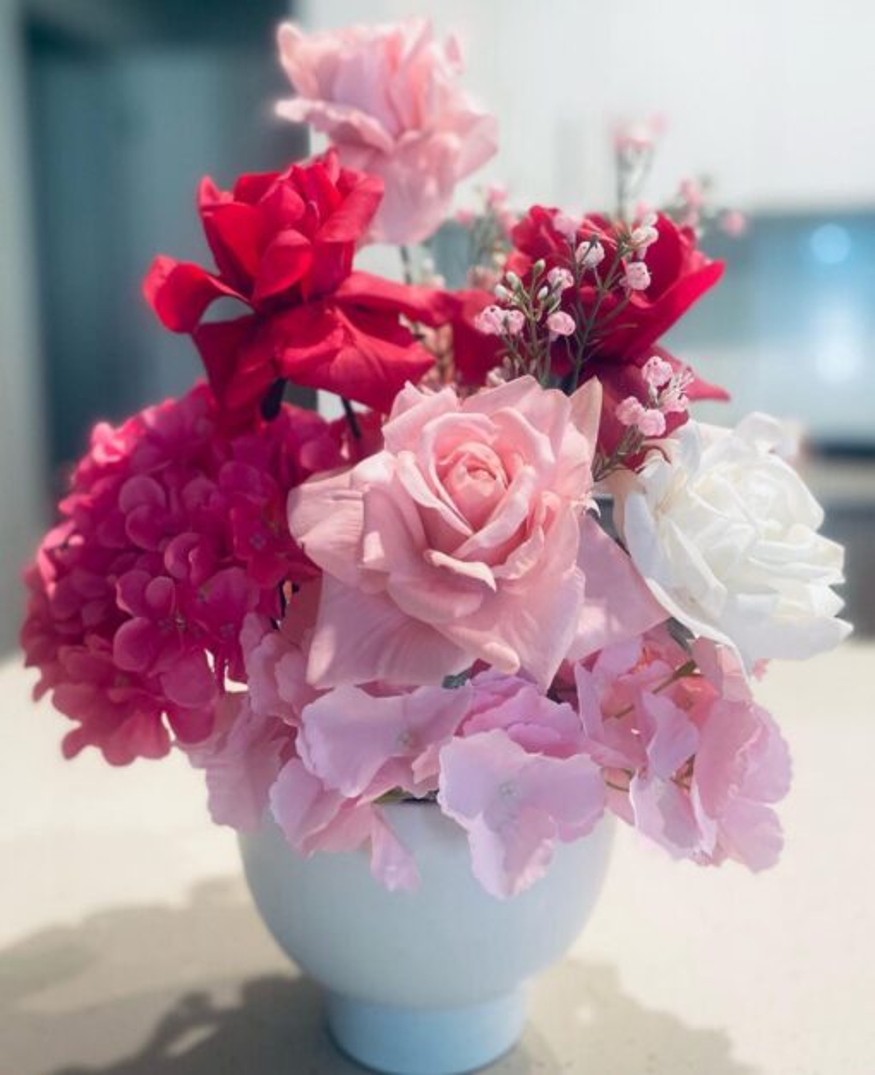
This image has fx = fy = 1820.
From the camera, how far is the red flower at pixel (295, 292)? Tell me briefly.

The red flower at pixel (295, 292) appears at a camera distance of 69.3cm.

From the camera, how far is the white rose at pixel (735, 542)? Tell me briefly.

The white rose at pixel (735, 542) appears at a camera distance of 64.8cm.

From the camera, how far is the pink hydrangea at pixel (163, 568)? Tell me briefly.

The pink hydrangea at pixel (163, 568) appears at a camera distance of 70.2cm.

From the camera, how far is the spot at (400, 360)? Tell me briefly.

The spot at (400, 360) appears at a camera distance of 68.9cm.

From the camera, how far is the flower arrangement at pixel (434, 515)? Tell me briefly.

The flower arrangement at pixel (434, 515) appears at a camera distance of 62.6cm.

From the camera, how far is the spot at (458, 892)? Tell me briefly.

The spot at (458, 892) appears at a camera distance of 70.8cm.

